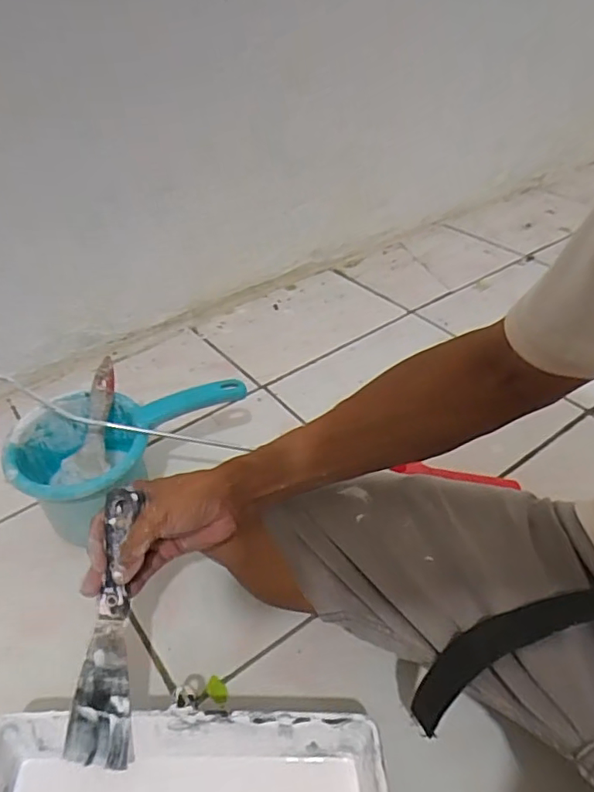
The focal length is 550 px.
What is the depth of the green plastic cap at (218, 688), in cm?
49.9
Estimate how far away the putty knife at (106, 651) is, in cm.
42.9
